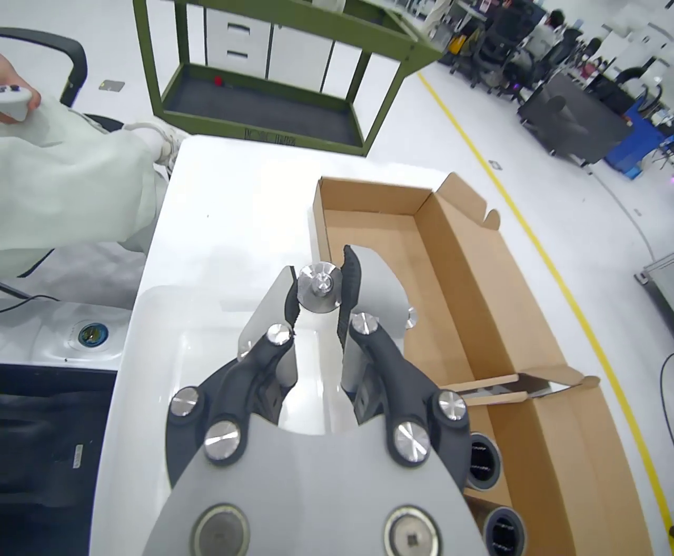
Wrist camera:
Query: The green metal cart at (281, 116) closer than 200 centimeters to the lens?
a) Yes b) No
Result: a) Yes
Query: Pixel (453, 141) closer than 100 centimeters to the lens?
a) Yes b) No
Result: b) No
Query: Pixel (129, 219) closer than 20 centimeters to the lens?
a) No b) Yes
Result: a) No
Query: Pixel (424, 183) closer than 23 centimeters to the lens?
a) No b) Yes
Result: a) No
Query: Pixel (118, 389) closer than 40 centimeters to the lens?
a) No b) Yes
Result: b) Yes
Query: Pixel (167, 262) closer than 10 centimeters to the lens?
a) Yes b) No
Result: b) No
